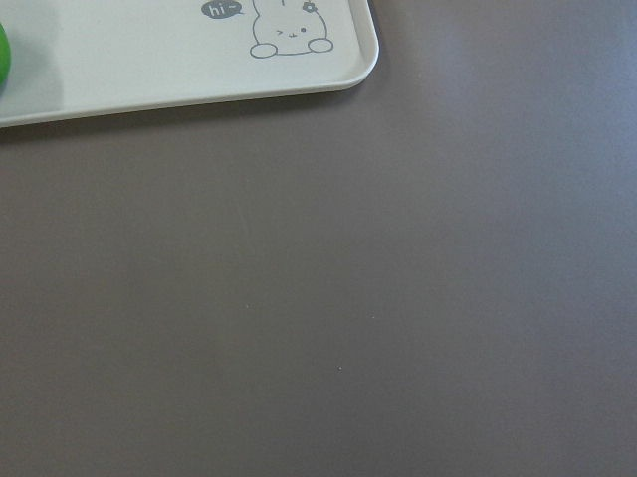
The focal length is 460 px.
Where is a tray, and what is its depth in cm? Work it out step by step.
Pixel: (149, 70)
Edge pixels: (10, 64), (375, 64)
Size in the image = 375 - 10 = 365 px
Physical size: about 24.2 cm
Depth = focal length * physical size / size in the image = 460 * 24.2 / 365 = 30.5 cm
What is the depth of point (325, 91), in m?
0.319
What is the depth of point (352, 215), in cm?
30.4
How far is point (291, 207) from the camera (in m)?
0.300
